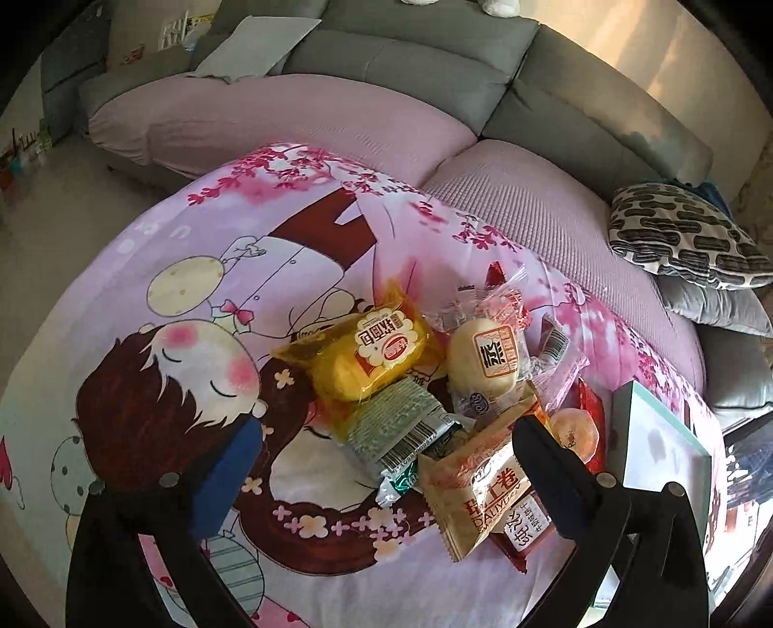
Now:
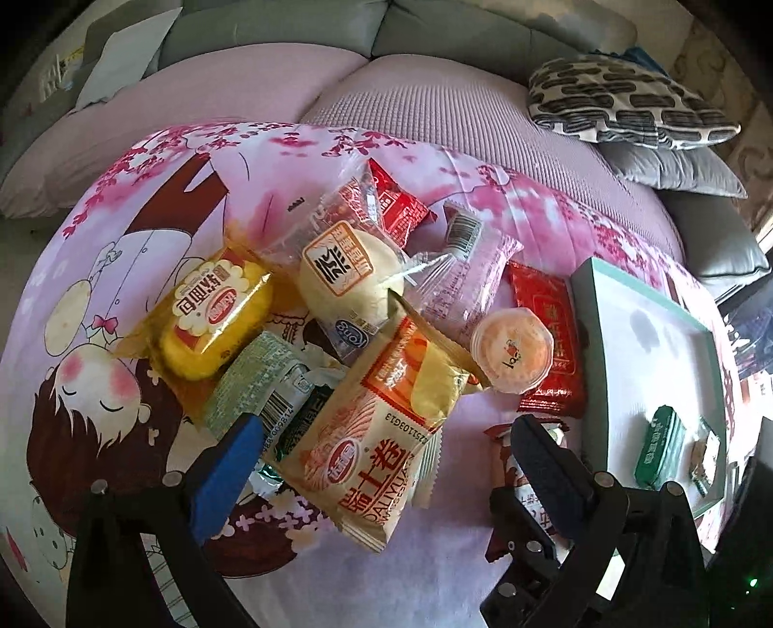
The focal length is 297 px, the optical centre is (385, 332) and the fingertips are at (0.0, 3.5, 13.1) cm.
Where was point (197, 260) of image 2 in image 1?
[347, 295]
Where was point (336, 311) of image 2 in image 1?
[478, 386]
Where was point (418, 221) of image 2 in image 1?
[526, 326]
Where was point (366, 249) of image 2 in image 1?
[517, 352]
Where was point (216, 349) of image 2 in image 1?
[379, 381]
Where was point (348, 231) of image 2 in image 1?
[510, 334]
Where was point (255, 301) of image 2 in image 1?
[415, 352]
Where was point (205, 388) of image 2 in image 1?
[350, 408]
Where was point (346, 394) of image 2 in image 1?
[497, 430]
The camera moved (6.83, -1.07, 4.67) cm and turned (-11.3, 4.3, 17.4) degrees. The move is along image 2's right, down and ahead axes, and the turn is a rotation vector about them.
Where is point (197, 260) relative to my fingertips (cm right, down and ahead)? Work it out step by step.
In image 1: (347, 295)
Lens distortion: too large to triangulate
Depth by eye ≈ 16.9 cm
Right of the camera ≈ -12.8 cm
Down from the camera ≈ -4.9 cm
From the fingertips = (right, down, depth) - fingertips = (-12.8, -4.9, 16.9) - (0.0, 3.5, 13.1) = (-12.8, -8.4, 3.8) cm
Between the fingers? no
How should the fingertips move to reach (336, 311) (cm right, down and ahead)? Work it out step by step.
In image 1: (478, 386)
Lens distortion: small
With the camera's turn undone = (478, 386) rotated by (11.3, -4.3, -17.4) degrees = (456, 301)
Parallax in x = 456 - 336 = 120 px
Pixels from centre = 456 - 385 = 71 px
Depth = (focal length * move right - pixels from centre * move ahead) / parallax = (297 * 6.83 - 71 * 4.67) / 120 = (2028.51 - 331.57) / 120 = 1696.94 / 120 = 14.1 cm
Right of the camera = (x - centre x) * depth / focal length = (336 - 385) * 14.1 / 297 = -2.3 cm
Down from the camera = (y - centre y) * depth / focal length = (311 - 332) * 14.1 / 297 = -1.0 cm
From the fingertips = (right, down, depth) - fingertips = (-2.3, -1.0, 14.1) - (0.0, 3.5, 13.1) = (-2.3, -4.5, 1.0) cm
Between the fingers? no
